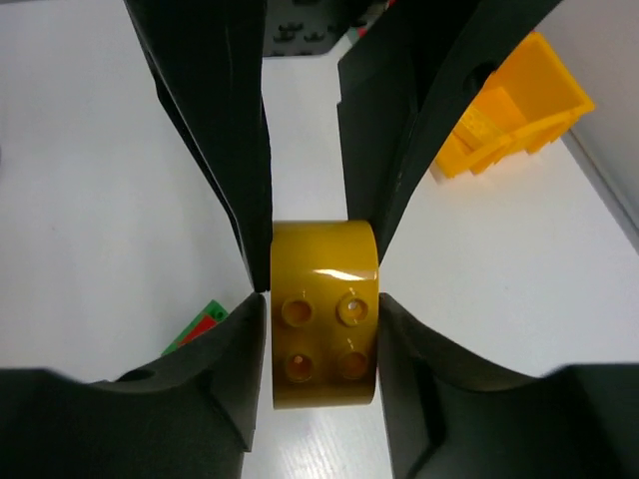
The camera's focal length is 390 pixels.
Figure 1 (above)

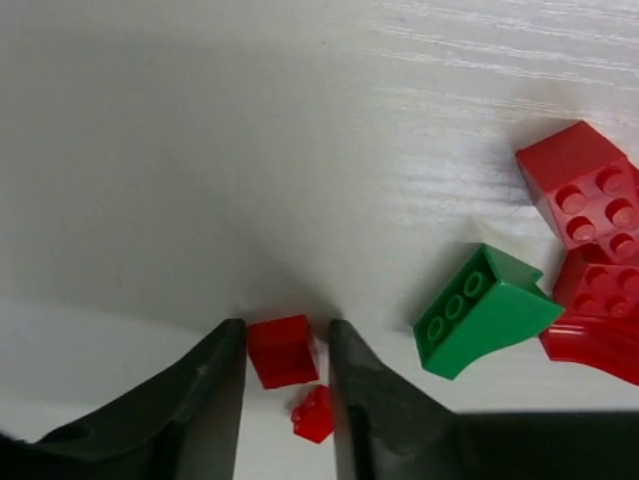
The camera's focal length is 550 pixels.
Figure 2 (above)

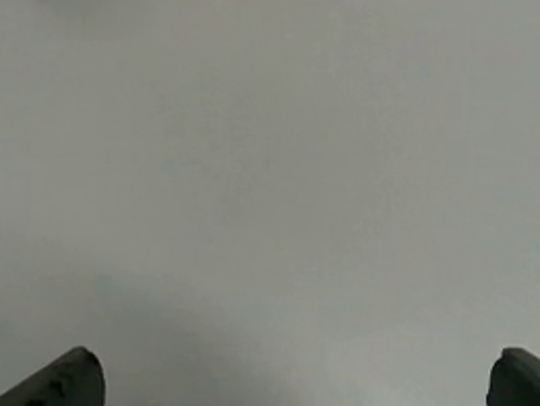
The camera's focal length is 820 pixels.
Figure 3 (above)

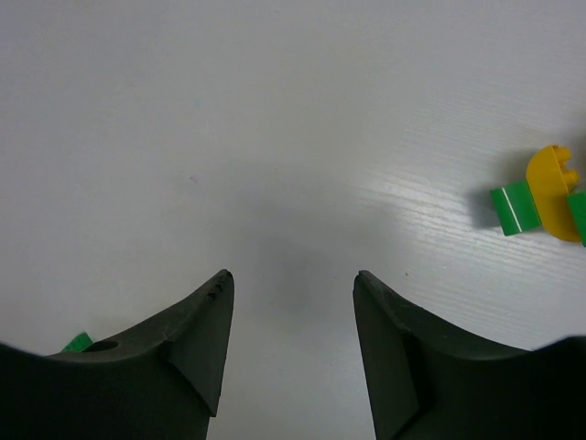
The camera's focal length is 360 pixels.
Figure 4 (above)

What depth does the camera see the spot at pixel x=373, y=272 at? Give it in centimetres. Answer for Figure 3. 30.2
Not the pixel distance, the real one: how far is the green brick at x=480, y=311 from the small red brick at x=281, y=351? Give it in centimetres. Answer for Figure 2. 5.2
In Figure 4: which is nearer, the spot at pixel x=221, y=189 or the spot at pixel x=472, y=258 spot at pixel x=472, y=258
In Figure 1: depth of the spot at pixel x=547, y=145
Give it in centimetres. 50.4
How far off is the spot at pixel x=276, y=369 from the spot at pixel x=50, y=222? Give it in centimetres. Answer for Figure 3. 10.0
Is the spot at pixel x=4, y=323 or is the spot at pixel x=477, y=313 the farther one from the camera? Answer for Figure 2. spot at pixel x=4, y=323
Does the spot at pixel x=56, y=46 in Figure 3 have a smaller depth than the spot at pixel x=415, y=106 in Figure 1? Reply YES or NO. NO.
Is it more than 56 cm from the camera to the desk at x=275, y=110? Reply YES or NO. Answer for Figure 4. NO.
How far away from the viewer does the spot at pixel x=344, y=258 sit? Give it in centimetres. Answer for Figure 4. 29.3
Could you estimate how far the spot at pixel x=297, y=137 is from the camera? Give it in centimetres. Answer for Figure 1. 45.9
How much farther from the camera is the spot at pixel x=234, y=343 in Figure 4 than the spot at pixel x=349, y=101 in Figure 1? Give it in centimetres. 17.9
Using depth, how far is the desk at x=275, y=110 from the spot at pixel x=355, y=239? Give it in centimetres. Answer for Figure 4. 12.7
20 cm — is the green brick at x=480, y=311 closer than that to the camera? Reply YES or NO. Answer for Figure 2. YES.
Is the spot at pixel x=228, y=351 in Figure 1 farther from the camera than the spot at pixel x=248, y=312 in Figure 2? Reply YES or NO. NO.
